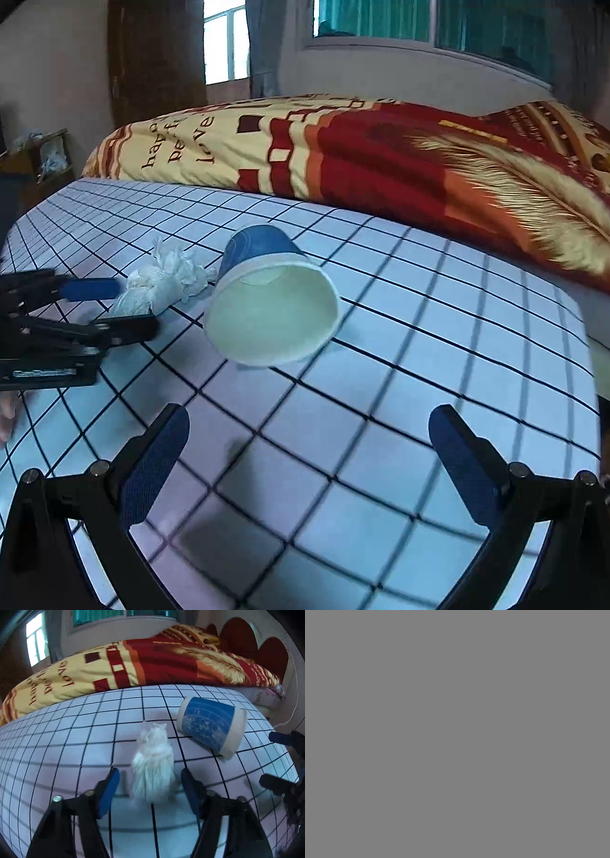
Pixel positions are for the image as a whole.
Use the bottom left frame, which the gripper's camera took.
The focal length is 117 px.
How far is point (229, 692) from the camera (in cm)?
27.9
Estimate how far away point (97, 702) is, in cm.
23.8
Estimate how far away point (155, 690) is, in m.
0.263
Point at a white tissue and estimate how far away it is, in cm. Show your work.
Position in the image: (154, 768)
Edge pixels: (131, 766), (174, 761)
Apparent size = √((174 - 131)² + (766 - 761)²) = 43 px
True size ≈ 4.2 cm
Depth = focal length · true size / apparent size = 117 · 4.2 / 43 = 11.4 cm
